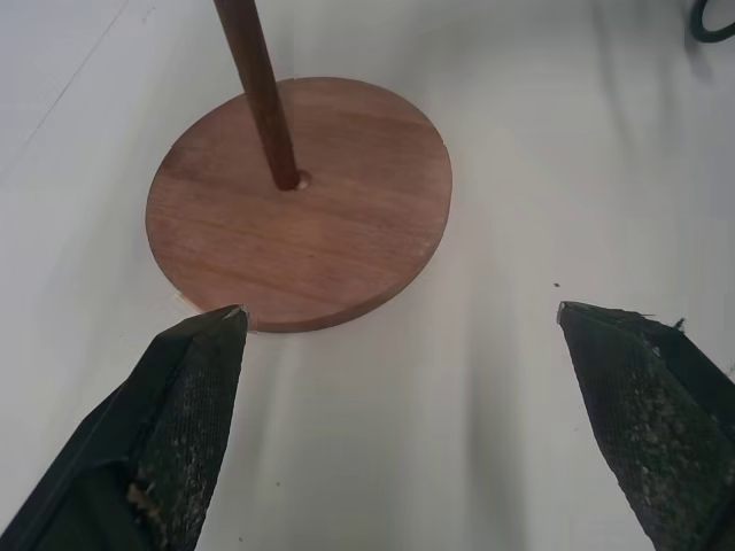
Give the depth of point (x=270, y=481) relative to the camera.
1: 87mm 2: 159mm
Answer: 2
What depth does the camera see point (x=53, y=238) at?
1: 222mm 2: 52mm 3: 108mm
Answer: 1
Less than 500mm between the lens and point (x=103, y=248)?
1: No 2: Yes
Answer: 2
How far does point (x=349, y=341) sit from point (x=103, y=248)?
1: 130mm 2: 273mm 3: 62mm
Answer: 1
Estimate how far point (x=500, y=307) lies from point (x=318, y=74) in the physical scene.
1: 309mm 2: 93mm 3: 563mm 4: 169mm
Answer: 4
What is the Euclidean distance between point (x=184, y=405) and point (x=270, y=481)?
1: 48mm 2: 104mm
Answer: 2
Which one is deeper in the image, point (x=318, y=74) or point (x=349, y=341)?
1: point (x=318, y=74) 2: point (x=349, y=341)
Answer: 1
So which is further, point (x=500, y=307) or point (x=184, y=405)?
1: point (x=500, y=307) 2: point (x=184, y=405)
Answer: 1
